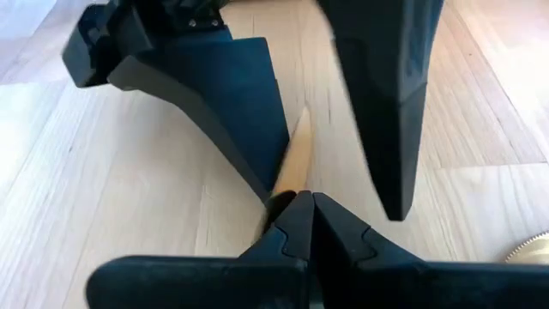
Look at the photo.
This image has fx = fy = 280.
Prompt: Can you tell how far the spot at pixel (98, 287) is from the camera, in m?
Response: 0.036

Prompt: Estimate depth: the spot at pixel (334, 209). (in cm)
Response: 8.8

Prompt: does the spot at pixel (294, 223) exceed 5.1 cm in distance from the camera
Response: yes

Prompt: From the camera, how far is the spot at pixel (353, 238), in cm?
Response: 6.9

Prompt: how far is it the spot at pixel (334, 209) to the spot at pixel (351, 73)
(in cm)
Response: 4.2

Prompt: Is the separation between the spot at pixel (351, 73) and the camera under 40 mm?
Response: no

